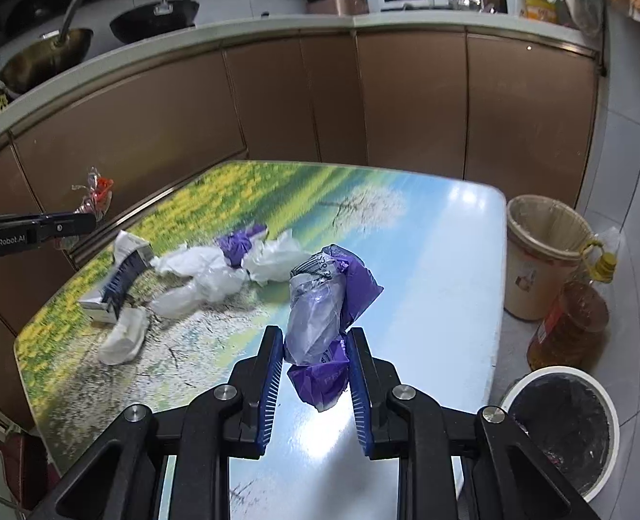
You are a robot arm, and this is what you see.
Input: Depth estimate for the spot at <435, 279>, please.
A. 17.7 inches
B. 11.0 inches
Output: B. 11.0 inches
Input: Estimate how far from the lens the beige bin near <538, 259> is.
A. 43.3 inches
B. 22.2 inches
C. 84.3 inches
D. 164.4 inches
Output: B. 22.2 inches
Input: what is distance of the white wad near <125, 341> to the camera
A. 4.5 inches
B. 2.1 inches
C. 21.3 inches
D. 9.8 inches
Output: D. 9.8 inches
Input: Who is nearer to the camera, the spot at <504, 178> or the purple scrap near <237, 241>?
A. the purple scrap near <237, 241>
B. the spot at <504, 178>
Output: A. the purple scrap near <237, 241>
Input: I'm trying to figure out if the spot at <155, 352> or the spot at <525, 321> is closer to the camera. Which?
A. the spot at <155, 352>
B. the spot at <525, 321>
Output: A. the spot at <155, 352>
